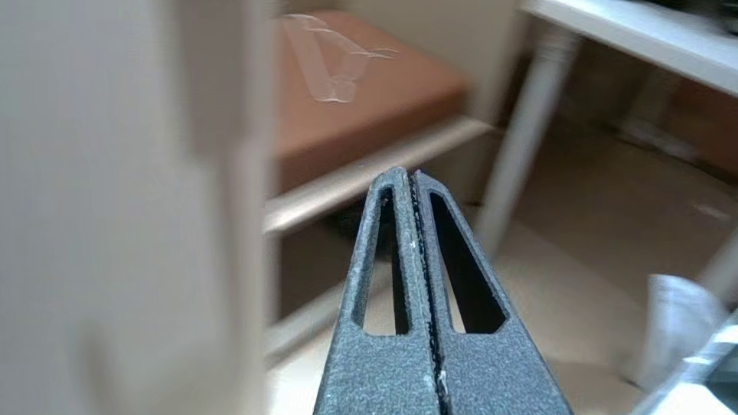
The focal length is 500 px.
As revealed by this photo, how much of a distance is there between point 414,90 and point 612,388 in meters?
0.802

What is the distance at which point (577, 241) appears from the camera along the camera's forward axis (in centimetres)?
148.3

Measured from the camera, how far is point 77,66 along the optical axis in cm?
34.2

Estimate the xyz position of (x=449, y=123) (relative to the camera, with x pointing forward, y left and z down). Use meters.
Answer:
(1.076, -0.166, -0.180)

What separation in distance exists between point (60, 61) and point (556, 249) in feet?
4.447

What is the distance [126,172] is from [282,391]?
721mm

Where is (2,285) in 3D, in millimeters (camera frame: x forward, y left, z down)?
(385, 291, 62)

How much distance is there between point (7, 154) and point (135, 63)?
109 mm

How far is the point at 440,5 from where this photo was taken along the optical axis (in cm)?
107.6

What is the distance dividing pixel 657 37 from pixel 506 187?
456 mm

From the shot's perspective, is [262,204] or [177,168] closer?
[177,168]

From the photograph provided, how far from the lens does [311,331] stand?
3.534 ft

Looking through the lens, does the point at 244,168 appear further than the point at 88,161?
Yes

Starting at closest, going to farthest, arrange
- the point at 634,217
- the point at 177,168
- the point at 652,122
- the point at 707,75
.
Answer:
the point at 177,168
the point at 707,75
the point at 634,217
the point at 652,122

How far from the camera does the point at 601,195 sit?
65.36 inches

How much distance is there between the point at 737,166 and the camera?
1682 mm

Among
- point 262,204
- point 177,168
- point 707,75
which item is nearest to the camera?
point 177,168

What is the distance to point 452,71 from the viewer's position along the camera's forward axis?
107.4 centimetres

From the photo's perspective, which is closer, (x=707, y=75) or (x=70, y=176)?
(x=70, y=176)

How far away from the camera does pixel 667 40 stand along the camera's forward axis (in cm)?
80.0

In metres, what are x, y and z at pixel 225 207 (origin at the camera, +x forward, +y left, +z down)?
(0.530, 0.156, 0.000)

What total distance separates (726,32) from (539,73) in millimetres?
317

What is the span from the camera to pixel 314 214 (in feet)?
2.698
